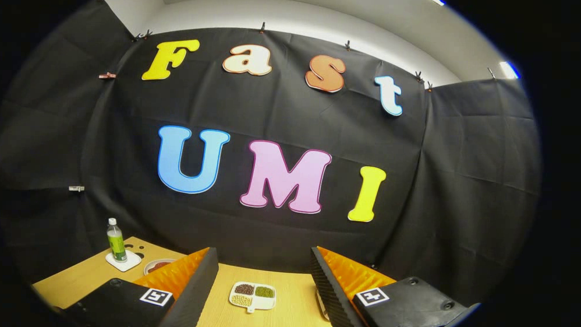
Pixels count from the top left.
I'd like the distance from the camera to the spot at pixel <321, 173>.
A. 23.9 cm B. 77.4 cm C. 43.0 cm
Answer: B
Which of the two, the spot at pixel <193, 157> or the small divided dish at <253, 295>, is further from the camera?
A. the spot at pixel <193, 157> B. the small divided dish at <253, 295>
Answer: A
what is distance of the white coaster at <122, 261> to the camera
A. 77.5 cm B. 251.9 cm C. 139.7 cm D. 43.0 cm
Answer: D
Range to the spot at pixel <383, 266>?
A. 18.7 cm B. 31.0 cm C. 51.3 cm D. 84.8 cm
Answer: D
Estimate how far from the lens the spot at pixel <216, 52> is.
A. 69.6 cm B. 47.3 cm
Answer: A
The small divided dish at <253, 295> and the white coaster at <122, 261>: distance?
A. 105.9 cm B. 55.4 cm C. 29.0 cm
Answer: B
